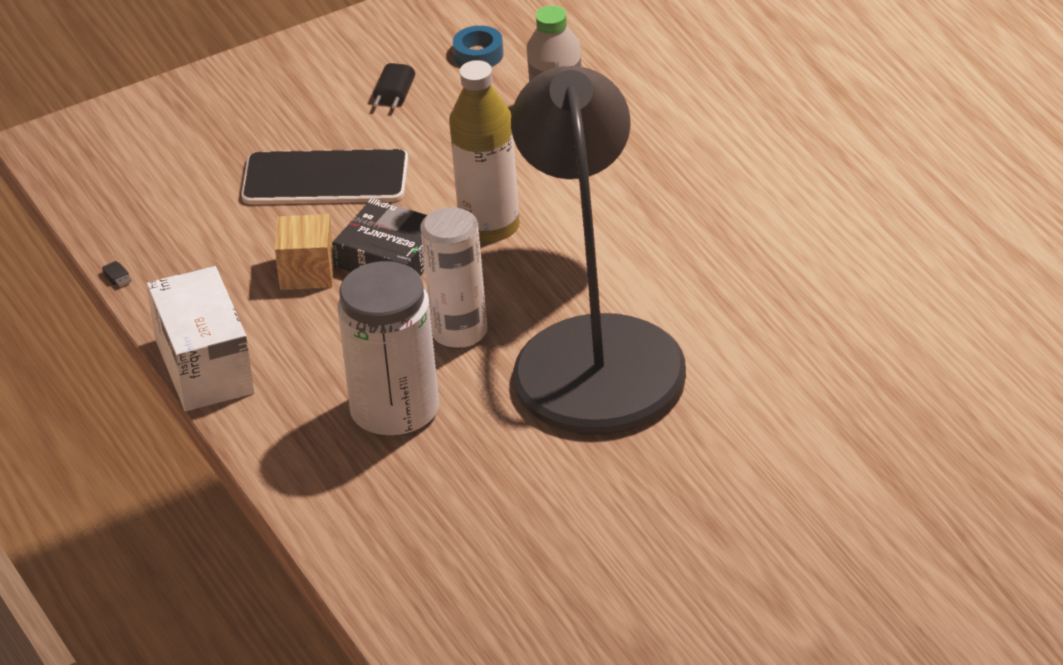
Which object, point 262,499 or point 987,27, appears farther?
point 987,27

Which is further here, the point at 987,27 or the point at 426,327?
the point at 987,27

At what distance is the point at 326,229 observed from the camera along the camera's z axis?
394.0 cm

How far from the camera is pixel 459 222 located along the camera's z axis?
3802 millimetres

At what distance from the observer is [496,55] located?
4200mm

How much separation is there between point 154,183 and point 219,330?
1.104ft

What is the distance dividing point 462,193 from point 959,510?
2.009ft

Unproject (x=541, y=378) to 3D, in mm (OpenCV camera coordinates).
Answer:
(9, 43, 3804)

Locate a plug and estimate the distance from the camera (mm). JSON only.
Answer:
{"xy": [116, 273], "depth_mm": 3976}

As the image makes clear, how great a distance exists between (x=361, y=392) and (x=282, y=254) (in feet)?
0.755

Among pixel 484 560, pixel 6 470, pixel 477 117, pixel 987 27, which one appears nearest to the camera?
pixel 484 560

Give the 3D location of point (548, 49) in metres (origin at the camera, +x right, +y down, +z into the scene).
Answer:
(0.017, -0.278, 4.058)

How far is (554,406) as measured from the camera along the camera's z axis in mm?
3774

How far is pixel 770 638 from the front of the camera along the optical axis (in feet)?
11.656

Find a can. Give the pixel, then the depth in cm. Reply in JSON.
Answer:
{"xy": [454, 277], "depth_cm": 381.1}

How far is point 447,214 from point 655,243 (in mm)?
256

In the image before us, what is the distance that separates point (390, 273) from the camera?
12.231 feet

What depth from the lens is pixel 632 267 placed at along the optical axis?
3.947 metres

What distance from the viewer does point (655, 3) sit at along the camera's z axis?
4.271 m
